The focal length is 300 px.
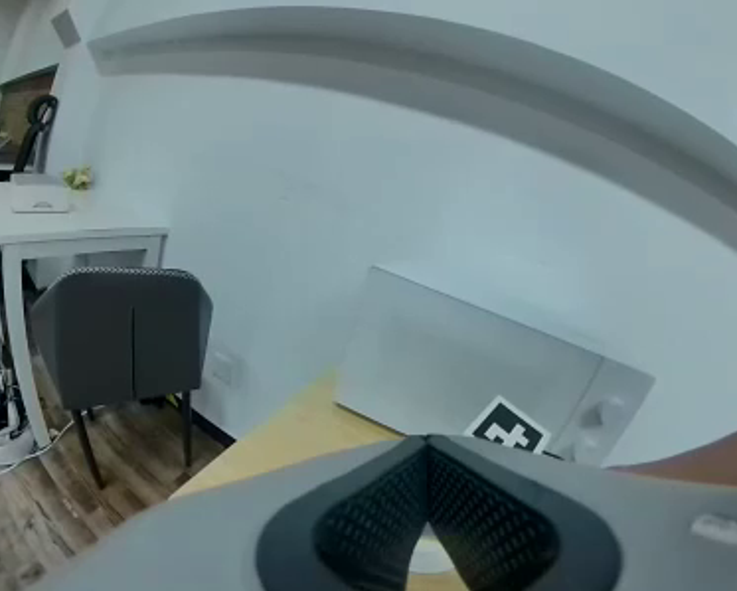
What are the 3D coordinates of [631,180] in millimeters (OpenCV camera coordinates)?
(597, -272, 504)

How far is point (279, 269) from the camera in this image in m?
0.877

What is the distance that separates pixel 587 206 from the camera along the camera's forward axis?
555mm

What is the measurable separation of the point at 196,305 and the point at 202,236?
42.2 cm

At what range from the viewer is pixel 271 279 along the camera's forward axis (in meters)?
0.894

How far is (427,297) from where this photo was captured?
0.400 m

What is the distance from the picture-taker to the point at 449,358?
1.328 feet

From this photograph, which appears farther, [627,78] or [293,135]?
[293,135]

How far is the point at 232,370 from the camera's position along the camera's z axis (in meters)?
1.032

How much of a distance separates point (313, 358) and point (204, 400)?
24.00 inches

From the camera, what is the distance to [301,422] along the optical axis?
444 millimetres

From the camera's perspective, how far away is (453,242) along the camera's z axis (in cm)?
68.5

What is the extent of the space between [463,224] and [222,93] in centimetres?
92.0

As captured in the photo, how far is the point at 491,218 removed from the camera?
64.3 centimetres

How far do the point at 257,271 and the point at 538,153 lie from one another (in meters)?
0.838

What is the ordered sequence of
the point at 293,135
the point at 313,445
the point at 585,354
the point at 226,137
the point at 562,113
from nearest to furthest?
the point at 585,354 < the point at 313,445 < the point at 562,113 < the point at 293,135 < the point at 226,137

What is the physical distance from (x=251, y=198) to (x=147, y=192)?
607mm

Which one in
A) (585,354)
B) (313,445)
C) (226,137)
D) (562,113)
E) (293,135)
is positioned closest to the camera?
(585,354)

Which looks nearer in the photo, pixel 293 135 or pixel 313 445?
pixel 313 445

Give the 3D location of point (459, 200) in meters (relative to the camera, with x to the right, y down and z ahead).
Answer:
(0.211, -0.227, 0.663)

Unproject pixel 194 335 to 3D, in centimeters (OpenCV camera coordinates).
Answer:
(-43.7, 9.8, 70.9)

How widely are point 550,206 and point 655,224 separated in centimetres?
26.9

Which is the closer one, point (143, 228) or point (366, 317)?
point (366, 317)
